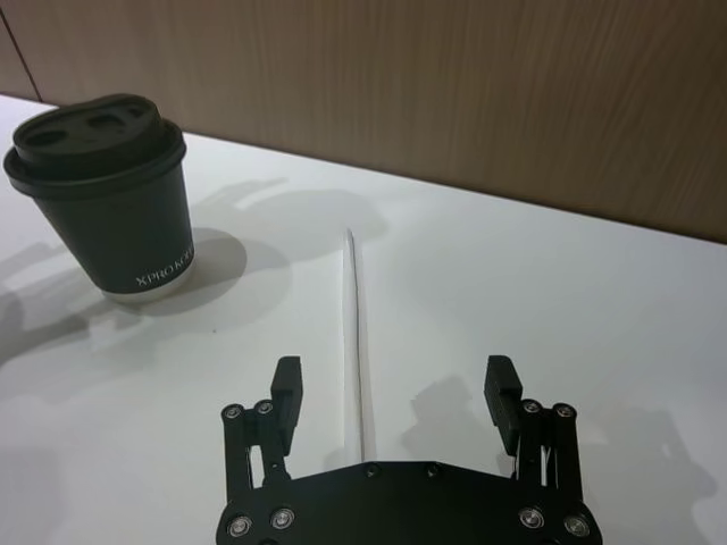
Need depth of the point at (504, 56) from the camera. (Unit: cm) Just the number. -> 32.2
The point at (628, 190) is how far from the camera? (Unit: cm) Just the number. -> 34.7
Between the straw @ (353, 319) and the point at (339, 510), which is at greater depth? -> straw @ (353, 319)
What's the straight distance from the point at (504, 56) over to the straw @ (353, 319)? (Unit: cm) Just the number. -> 22.0
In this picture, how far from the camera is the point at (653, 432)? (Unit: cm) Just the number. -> 22.6
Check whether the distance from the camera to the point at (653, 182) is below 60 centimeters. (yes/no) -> Yes
